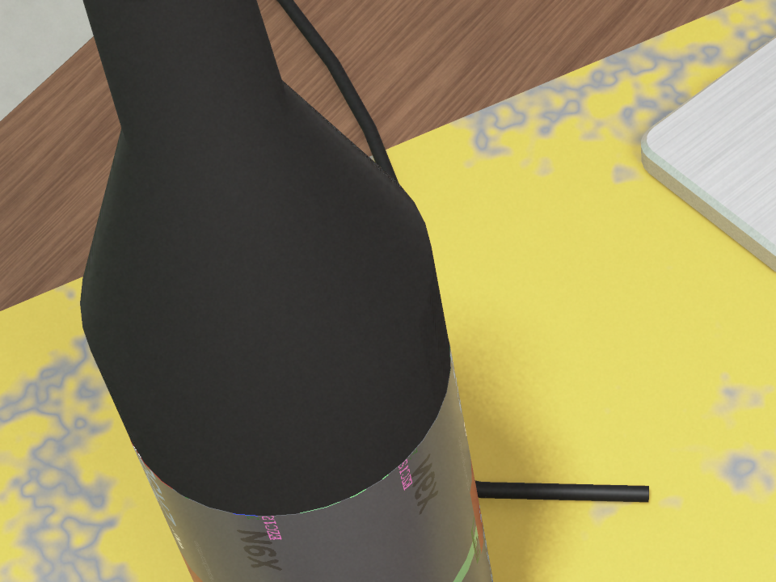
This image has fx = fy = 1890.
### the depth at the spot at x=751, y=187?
Approximately 24.4 inches

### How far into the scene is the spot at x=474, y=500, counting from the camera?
Approximately 18.5 inches

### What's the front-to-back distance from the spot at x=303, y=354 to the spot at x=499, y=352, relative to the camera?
Approximately 9.3 inches

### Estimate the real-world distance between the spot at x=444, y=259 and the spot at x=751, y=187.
Approximately 4.1 inches

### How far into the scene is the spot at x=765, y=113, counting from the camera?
Approximately 25.2 inches

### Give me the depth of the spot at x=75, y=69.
Approximately 28.1 inches

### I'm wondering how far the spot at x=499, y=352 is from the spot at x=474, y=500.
Approximately 5.6 inches

